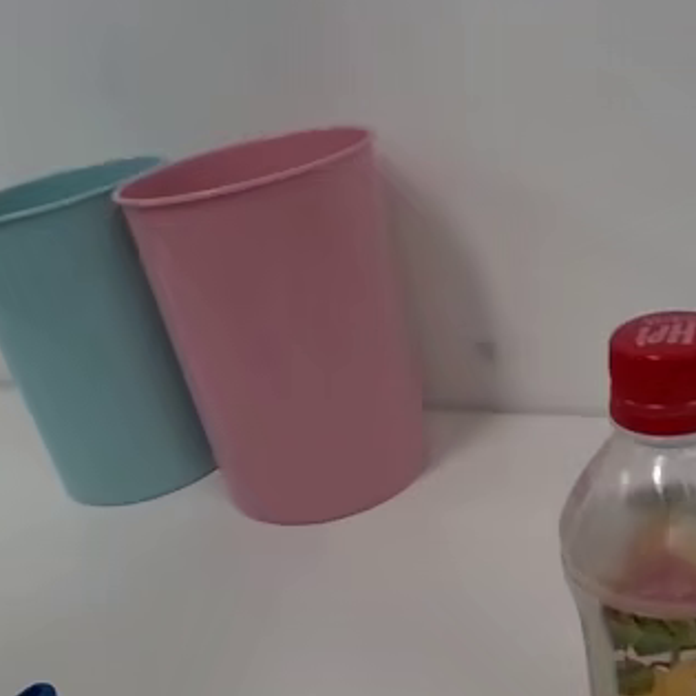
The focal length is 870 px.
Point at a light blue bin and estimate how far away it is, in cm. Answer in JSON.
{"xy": [69, 334], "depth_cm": 57.8}
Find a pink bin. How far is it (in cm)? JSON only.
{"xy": [283, 325], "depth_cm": 50.3}
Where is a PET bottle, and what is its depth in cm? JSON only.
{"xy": [681, 626], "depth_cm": 22.9}
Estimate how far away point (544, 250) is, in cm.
57.1
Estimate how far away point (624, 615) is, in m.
0.237
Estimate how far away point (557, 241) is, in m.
0.565
